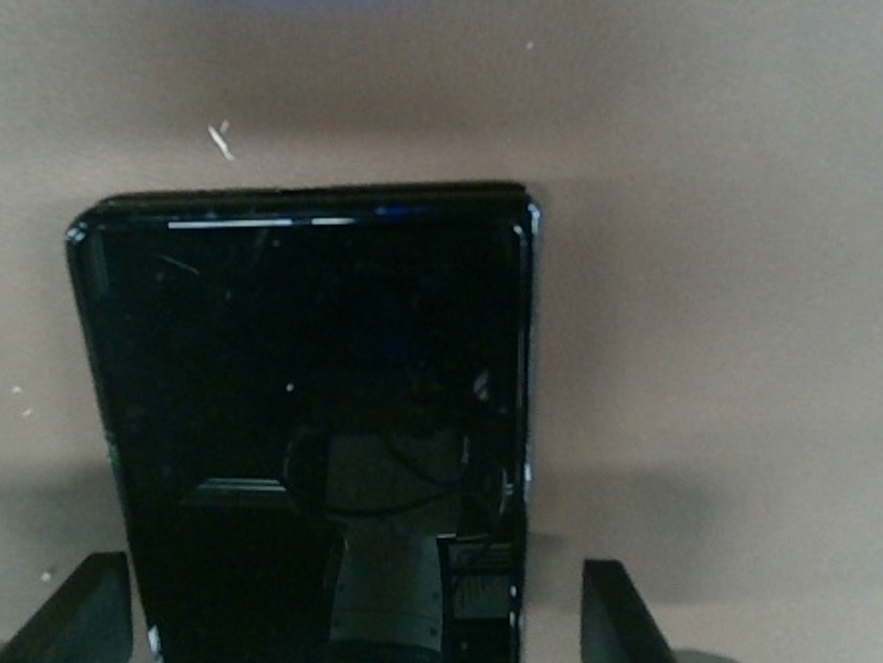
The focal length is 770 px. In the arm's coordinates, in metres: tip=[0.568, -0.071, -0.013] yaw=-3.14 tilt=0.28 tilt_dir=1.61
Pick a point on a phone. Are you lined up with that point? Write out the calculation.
Phone: pixel (314, 475)
Where the gripper would land: (363, 576)
Error right in the image ≈ -0.007 m
Error up in the image ≈ 0.040 m
Image right, in the arm's axes = (cos(yaw), sin(yaw)) = (cos(-3.14), sin(-3.14)) = (-1.000, -0.002)
Image up, in the arm's axes = (-sin(yaw), cos(yaw)) = (0.002, -1.000)
Move = error right × image right + error up × image up = -0.007 × (-1.000, -0.002) + 0.040 × (0.002, -1.000) = (0.007, -0.040) m
Goal = tip + move = (0.568, -0.071) + (0.007, -0.040) = (0.575, -0.111) m
Distance to move = √(0.007² + (-0.040)²) = 0.041 m
Lined up (within 0.02 m)? 0.041 ≥ 0.02, so no
